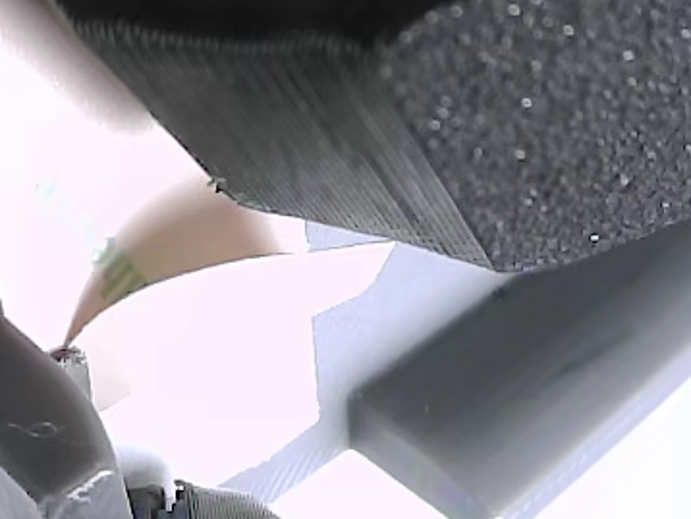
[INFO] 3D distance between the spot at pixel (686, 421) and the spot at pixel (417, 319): 9 in
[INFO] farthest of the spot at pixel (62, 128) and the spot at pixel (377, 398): the spot at pixel (377, 398)
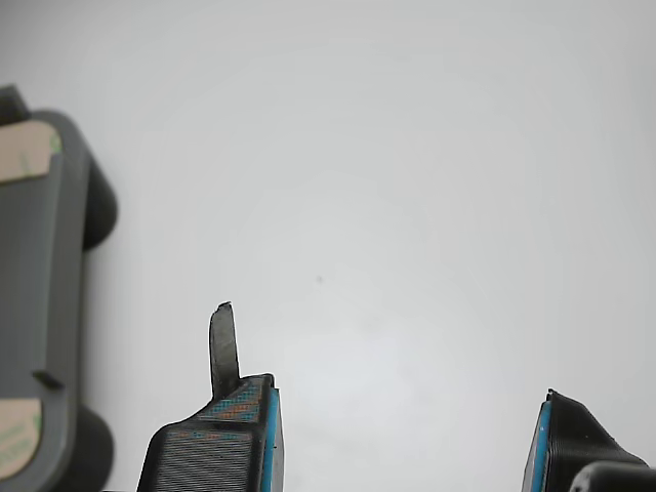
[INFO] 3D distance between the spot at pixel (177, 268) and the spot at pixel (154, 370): 2 in
